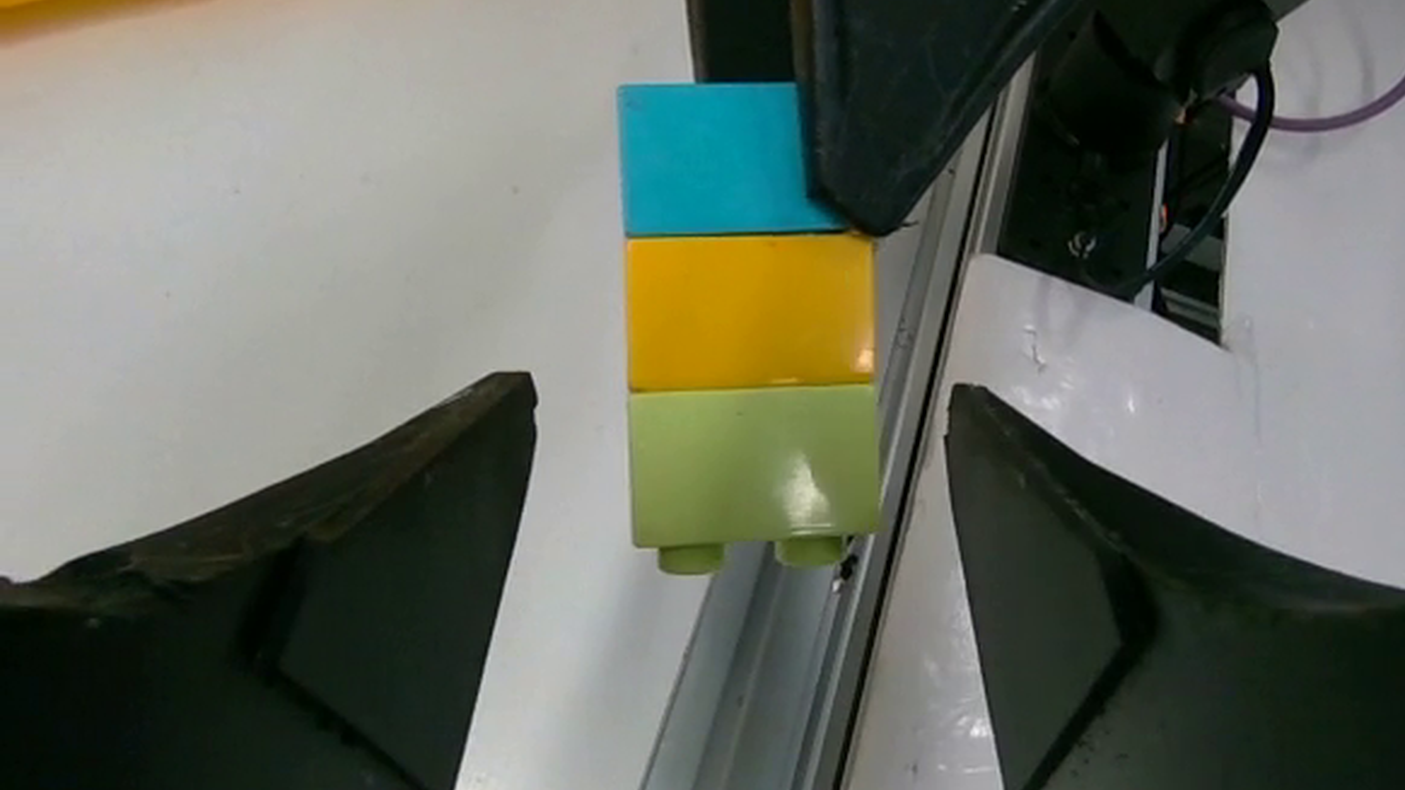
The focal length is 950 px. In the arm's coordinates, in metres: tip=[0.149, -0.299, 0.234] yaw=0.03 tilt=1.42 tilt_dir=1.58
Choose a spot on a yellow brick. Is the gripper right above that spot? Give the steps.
Yellow brick: at (727, 312)
Spot straight below the gripper: (734, 404)
Gap right in the image ≈ -0.005 m
Gap up in the image ≈ -0.003 m
Image right, in the arm's axes = (cos(yaw), sin(yaw)) = (cos(0.03), sin(0.03)) = (1.000, 0.030)
Image up, in the arm's axes = (-sin(yaw), cos(yaw)) = (-0.030, 1.000)
Move = gap right × image right + gap up × image up = -0.005 × (1.000, 0.030) + (-0.003) × (-0.030, 1.000) = (-0.005, -0.003) m
New position = tip + move = (0.149, -0.299) + (-0.005, -0.003) = (0.144, -0.302) m
Distance to move = √((-0.005)² + (-0.003)²) = 0.006 m
Lined up (within 0.02 m)? 0.006 < 0.02, so yes
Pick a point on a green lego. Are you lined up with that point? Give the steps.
Green lego: at (776, 465)
Spot straight below the gripper: (734, 404)
Gap right in the image ≈ 0.002 m
Gap up in the image ≈ -0.019 m
Image right, in the arm's axes = (cos(yaw), sin(yaw)) = (cos(0.03), sin(0.03)) = (1.000, 0.030)
Image up, in the arm's axes = (-sin(yaw), cos(yaw)) = (-0.030, 1.000)
Move = gap right × image right + gap up × image up = 0.002 × (1.000, 0.030) + (-0.019) × (-0.030, 1.000) = (0.003, -0.019) m
New position = tip + move = (0.149, -0.299) + (0.003, -0.019) = (0.152, -0.318) m
Distance to move = √(0.003² + (-0.019)²) = 0.019 m
Lined up (within 0.02 m)? 0.019 < 0.02, so yes
